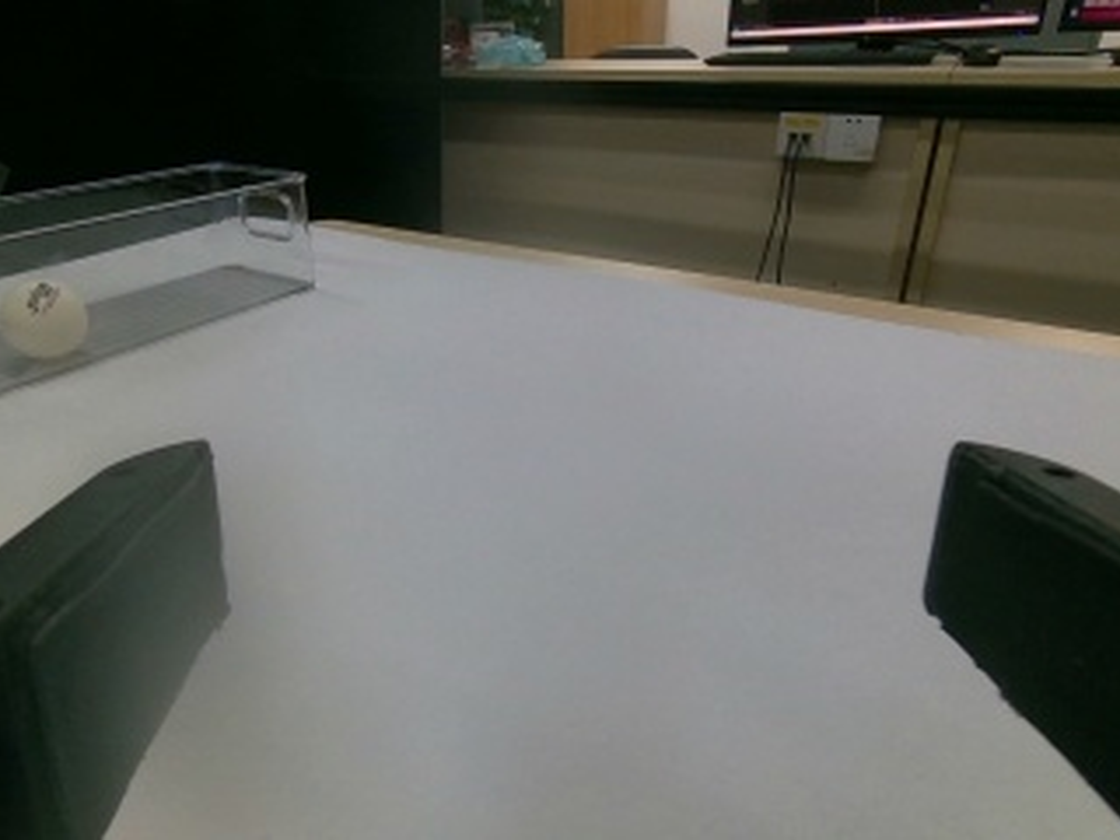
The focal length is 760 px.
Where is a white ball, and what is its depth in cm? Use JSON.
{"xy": [43, 309], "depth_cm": 36.7}
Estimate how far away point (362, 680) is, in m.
0.200
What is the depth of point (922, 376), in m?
0.352
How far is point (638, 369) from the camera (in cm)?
37.0
